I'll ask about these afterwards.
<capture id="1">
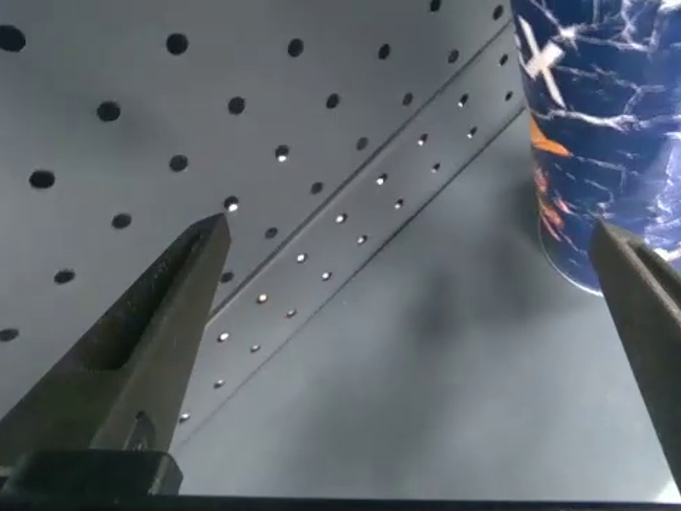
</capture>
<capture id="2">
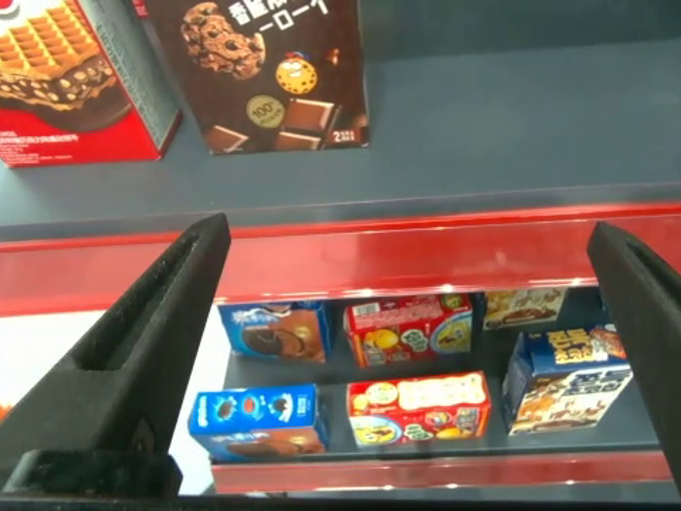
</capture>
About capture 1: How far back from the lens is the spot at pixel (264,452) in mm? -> approximately 216 mm
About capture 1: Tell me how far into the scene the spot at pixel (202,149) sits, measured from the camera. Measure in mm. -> approximately 143 mm
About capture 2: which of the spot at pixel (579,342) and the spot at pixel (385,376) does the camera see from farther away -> the spot at pixel (385,376)
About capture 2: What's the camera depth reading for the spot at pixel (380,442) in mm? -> approximately 491 mm
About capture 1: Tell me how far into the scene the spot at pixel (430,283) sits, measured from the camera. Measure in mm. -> approximately 216 mm
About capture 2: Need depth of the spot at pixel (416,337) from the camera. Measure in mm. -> approximately 529 mm
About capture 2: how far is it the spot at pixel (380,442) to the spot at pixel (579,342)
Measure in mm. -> approximately 229 mm
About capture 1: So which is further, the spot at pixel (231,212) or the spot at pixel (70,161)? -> the spot at pixel (231,212)
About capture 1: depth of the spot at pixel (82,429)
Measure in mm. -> approximately 69 mm
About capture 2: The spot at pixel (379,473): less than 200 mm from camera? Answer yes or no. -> no
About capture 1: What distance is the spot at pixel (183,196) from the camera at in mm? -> approximately 150 mm
